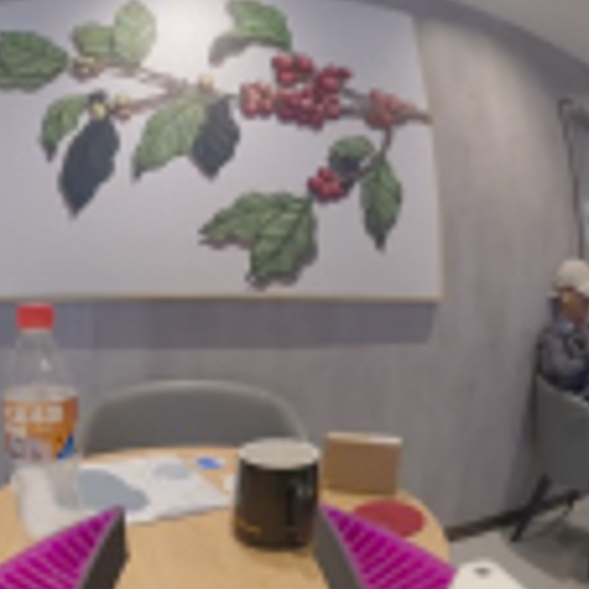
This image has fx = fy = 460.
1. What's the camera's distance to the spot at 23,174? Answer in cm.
I'd estimate 127.8 centimeters.
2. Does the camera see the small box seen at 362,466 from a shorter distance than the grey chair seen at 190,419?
Yes
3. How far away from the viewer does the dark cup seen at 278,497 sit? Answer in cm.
Roughly 42.0 centimeters.
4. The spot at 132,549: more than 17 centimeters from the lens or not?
Yes
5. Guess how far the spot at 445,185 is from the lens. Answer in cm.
Roughly 172.7 centimeters.
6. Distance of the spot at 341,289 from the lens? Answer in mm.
1563 millimeters.
